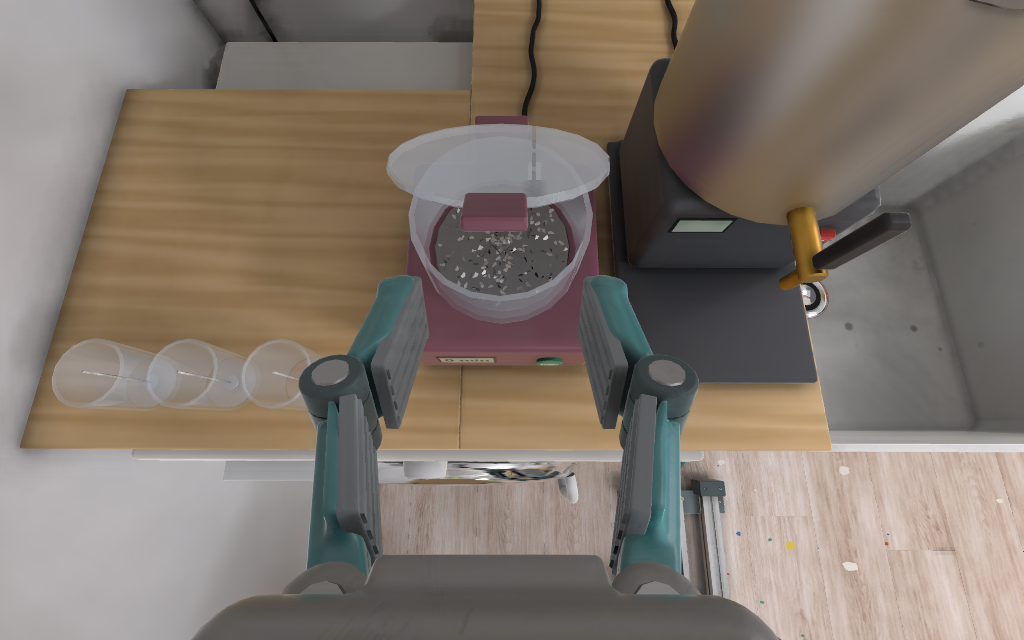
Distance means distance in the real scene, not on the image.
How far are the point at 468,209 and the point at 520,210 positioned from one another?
0.077 feet

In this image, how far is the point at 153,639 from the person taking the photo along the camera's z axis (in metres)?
0.535

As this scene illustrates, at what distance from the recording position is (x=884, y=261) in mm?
826

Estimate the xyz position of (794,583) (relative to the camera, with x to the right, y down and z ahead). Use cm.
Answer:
(77.0, 71.8, 116.5)

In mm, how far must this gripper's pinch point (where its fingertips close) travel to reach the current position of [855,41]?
194

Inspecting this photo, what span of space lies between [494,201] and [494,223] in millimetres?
17

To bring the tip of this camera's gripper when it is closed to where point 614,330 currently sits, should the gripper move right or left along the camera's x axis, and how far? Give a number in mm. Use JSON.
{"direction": "right", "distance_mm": 31}

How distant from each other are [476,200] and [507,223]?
0.075ft

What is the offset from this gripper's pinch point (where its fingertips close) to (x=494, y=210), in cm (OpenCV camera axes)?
(-0.5, -5.2, 5.5)

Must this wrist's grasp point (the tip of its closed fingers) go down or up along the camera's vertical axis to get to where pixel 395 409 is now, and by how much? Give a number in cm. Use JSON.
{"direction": "down", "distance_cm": 2.1}

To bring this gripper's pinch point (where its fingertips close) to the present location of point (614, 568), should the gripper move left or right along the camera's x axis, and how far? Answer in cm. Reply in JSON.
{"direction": "right", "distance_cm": 2.4}

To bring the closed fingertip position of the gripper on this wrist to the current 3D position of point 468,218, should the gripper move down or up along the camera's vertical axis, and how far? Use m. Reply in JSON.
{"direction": "up", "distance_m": 0.047}

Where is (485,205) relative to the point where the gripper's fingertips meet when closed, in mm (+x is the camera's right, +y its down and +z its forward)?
(-9, -55, 59)

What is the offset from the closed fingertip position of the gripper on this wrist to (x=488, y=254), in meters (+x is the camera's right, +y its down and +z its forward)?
(-0.016, -0.055, 0.208)

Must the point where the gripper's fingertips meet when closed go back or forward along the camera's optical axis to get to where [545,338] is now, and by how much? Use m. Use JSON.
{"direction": "forward", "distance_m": 0.193}

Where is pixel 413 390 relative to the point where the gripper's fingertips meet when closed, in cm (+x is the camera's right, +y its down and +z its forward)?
(-9.0, 6.4, 26.6)

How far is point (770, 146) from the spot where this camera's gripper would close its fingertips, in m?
0.208

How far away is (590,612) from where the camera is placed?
50mm

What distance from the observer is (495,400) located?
399 mm

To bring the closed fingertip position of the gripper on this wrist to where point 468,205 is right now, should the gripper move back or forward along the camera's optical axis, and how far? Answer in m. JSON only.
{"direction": "forward", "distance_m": 0.059}
